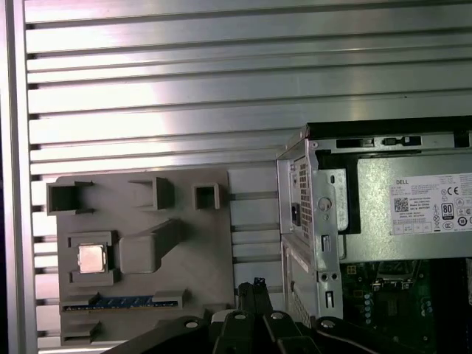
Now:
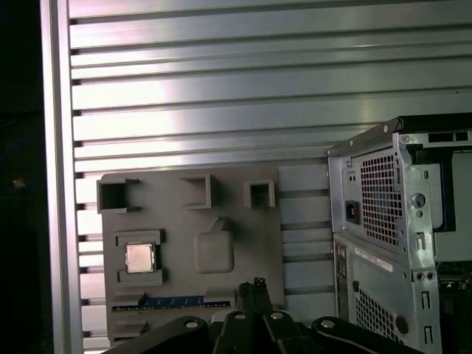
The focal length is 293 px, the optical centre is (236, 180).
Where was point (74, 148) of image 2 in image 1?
[30, 151]
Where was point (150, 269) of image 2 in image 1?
[102, 269]
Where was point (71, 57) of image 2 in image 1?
[27, 61]
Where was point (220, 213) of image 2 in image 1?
[171, 215]
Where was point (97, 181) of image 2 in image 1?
[47, 184]
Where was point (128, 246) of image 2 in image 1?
[80, 247]
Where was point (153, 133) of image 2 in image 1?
[108, 136]
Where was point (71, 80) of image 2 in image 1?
[28, 84]
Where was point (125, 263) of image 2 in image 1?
[77, 264]
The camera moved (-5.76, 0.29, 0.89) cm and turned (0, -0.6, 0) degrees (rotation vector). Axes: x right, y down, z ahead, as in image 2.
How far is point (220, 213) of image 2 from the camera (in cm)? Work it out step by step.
Match in image 1: (171, 215)
Lens distortion: small
Corrected for the turn = (171, 215) rotated by (0, 0.6, 0) degrees = (174, 215)
Parallax in x = 174 − 220 = -46 px
Pixels from centre = 174 − 236 = -62 px
Depth = (focal length × move right − pixels from centre × move ahead) ÷ parallax = (293 × (-5.76) − (-62) × 0.89) ÷ (-46) = (-1687.68 − (-55.18)) ÷ (-46) = -1632.5 ÷ (-46) = 35.5 cm
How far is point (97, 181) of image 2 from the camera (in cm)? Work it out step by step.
Match in image 1: (47, 184)
Lens distortion: small
Corrected for the turn = (47, 184) rotated by (0, 0.6, 0) degrees = (51, 184)
Parallax in x = 51 − 97 = -46 px
Pixels from centre = 51 − 236 = -185 px
Depth = (focal length × move right − pixels from centre × move ahead) ÷ parallax = (293 × (-5.76) − (-185) × 0.89) ÷ (-46) = (-1687.68 − (-164.65)) ÷ (-46) = -1523.03 ÷ (-46) = 33.1 cm
